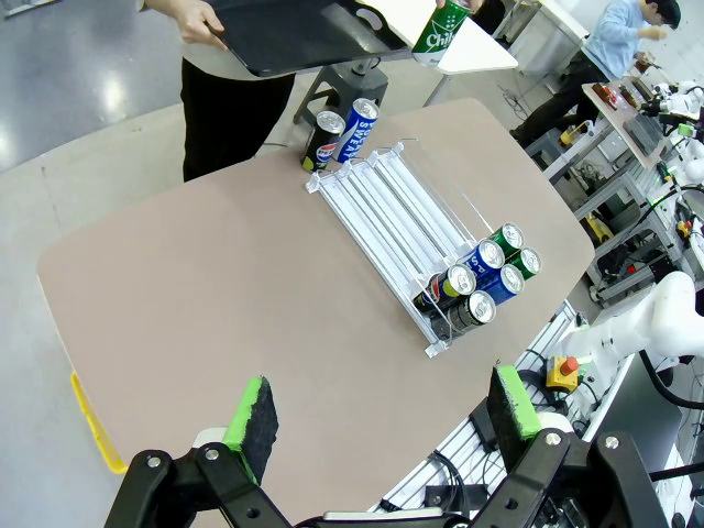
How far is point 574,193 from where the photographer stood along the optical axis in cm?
268.1

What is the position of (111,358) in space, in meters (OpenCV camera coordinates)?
(-0.334, 0.123, 0.476)

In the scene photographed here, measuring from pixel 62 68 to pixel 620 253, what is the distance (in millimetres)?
3611

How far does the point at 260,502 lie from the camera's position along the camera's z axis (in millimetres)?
82

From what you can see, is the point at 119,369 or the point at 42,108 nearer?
the point at 119,369

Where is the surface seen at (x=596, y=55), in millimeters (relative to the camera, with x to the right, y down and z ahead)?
(1405, -1225, 1741)

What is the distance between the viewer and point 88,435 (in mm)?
1038

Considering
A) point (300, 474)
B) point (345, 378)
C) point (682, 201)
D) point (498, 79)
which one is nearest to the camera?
point (300, 474)

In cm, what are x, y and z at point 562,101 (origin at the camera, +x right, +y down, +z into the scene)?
(131.2, -104.1, 208.6)

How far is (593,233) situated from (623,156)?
151.4cm

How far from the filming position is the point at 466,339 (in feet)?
2.31

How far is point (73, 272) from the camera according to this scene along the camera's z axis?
49.6 centimetres

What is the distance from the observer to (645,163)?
166.1 cm

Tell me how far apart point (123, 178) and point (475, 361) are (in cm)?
154.4

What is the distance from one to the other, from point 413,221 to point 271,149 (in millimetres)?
1318

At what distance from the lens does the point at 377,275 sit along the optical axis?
689 millimetres

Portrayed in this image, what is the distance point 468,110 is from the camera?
3.410 feet

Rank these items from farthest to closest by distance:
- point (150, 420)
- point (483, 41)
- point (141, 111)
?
point (141, 111)
point (483, 41)
point (150, 420)

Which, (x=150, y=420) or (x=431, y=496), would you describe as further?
(x=431, y=496)

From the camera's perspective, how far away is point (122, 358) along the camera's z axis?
481 mm

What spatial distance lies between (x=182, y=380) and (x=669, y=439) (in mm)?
1367

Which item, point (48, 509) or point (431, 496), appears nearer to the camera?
point (431, 496)

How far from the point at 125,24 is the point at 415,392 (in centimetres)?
261.9
